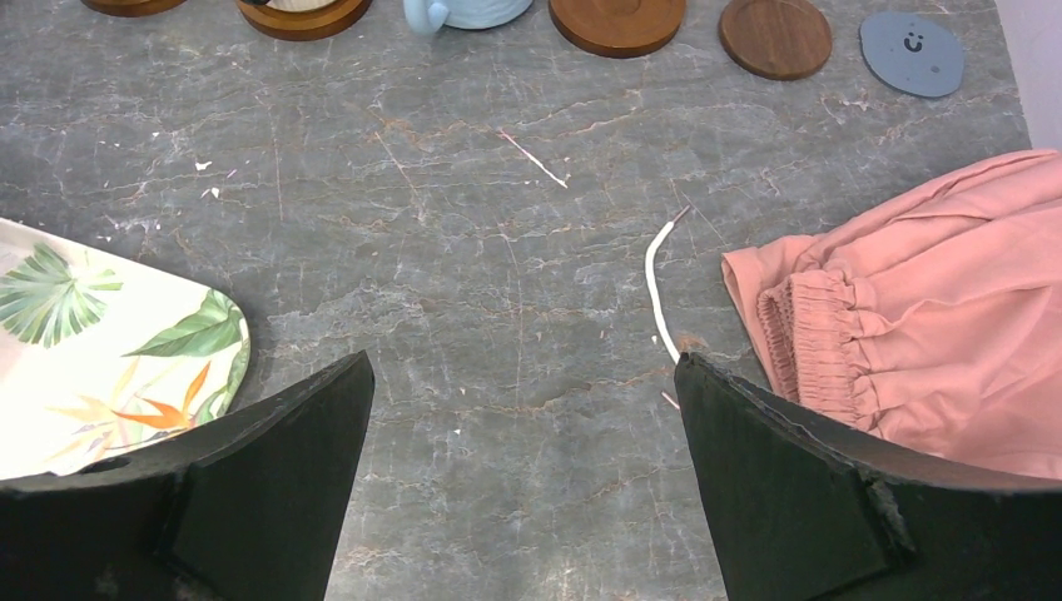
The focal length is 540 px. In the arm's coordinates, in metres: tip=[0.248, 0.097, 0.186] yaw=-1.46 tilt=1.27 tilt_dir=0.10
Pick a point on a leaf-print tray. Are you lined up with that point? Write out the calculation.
Leaf-print tray: pixel (123, 338)
Spot straight below the gripper: (518, 444)
Offset right in the picture ≈ -0.240 m
Offset up in the picture ≈ 0.060 m
Picture right, in the arm's axes = (cos(yaw), sin(yaw)) = (cos(-1.46), sin(-1.46)) = (0.111, -0.994)
Picture up, in the arm's axes = (-sin(yaw), cos(yaw)) = (0.994, 0.111)
Move = offset right · picture right + offset up · picture up = -0.240 · (0.111, -0.994) + 0.060 · (0.994, 0.111) = (0.033, 0.245) m
Target = tip + move = (0.248, 0.097) + (0.033, 0.245) = (0.281, 0.342) m
Distance to move = √(0.033² + 0.245²) = 0.247 m
Lined up (within 0.02 m)? 0.247 ≥ 0.02, so no
